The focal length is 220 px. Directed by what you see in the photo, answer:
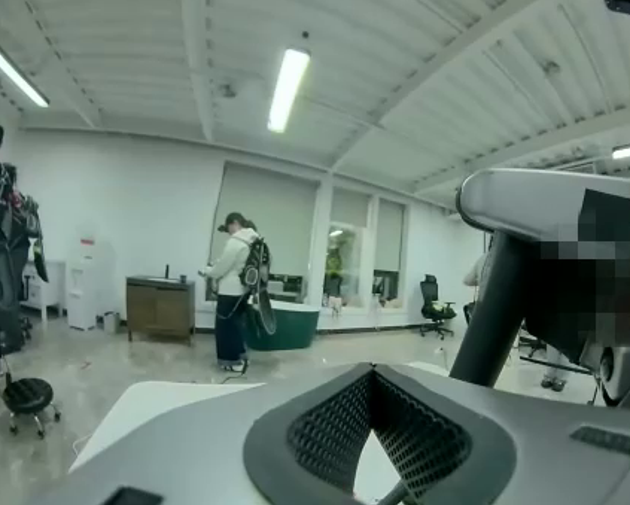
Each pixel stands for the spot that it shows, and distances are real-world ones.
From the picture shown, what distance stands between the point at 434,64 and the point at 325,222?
279.3cm

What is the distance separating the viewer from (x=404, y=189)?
3.983 meters

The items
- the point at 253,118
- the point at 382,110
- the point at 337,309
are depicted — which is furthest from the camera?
the point at 337,309

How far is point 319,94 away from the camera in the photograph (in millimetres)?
2182

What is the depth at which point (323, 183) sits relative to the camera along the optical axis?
3839 mm

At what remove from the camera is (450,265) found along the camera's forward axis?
14.771 ft

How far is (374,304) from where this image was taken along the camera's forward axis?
400.8 cm

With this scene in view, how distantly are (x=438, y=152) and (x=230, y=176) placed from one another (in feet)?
10.384

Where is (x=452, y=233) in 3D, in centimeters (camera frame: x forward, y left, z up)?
(456.1, -313.4, 46.9)

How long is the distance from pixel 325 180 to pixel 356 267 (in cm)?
163.9

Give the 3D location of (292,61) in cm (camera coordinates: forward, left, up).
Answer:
(142.2, 23.5, 140.2)

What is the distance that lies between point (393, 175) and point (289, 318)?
301.0 cm

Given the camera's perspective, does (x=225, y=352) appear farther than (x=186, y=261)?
No

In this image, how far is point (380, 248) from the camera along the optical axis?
4.166m

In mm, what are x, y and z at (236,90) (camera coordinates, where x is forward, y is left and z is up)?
(1820, 774, 1444)

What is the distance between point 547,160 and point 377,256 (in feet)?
10.801

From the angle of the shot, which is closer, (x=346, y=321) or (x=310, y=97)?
(x=310, y=97)

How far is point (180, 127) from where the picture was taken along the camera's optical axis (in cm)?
294.6

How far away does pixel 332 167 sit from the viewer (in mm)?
3529

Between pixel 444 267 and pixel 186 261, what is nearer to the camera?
pixel 186 261

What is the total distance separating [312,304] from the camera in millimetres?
3708

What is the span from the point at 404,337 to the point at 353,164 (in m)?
3.163

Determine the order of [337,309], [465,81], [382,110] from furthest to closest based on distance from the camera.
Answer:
[337,309] > [382,110] > [465,81]
